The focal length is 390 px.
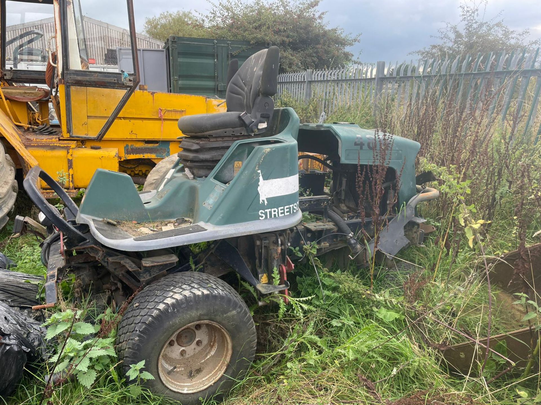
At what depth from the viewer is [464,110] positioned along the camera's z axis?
460 cm

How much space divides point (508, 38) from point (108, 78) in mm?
14822

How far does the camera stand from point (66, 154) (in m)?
4.50

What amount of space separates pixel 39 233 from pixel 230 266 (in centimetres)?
142

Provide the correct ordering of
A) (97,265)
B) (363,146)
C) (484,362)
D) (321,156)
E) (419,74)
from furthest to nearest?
(419,74)
(321,156)
(363,146)
(97,265)
(484,362)

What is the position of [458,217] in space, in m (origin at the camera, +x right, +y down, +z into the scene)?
(1.23, 0.10, 2.53)

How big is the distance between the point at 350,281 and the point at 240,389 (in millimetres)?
1084

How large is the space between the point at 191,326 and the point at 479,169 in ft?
8.97

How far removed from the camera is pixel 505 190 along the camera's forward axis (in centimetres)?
337

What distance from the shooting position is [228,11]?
1617cm

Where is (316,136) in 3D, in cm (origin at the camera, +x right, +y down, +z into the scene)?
(40, -56, 330)

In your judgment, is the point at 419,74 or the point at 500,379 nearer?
the point at 500,379

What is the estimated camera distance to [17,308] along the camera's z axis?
2436 mm

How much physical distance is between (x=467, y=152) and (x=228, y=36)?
14286 millimetres

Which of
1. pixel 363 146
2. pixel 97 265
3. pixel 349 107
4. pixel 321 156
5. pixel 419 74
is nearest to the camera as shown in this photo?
pixel 97 265

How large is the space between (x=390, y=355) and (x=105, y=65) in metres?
4.76

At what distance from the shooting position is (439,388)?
6.84ft

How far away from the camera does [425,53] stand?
15.7 m

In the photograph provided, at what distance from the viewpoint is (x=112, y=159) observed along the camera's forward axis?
4738 mm

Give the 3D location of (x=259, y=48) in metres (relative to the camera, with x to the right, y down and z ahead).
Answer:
(-0.33, -4.63, 11.55)

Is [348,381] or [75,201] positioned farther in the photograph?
[75,201]

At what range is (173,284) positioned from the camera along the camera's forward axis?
2072 mm

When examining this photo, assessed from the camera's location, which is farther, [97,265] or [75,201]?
[75,201]
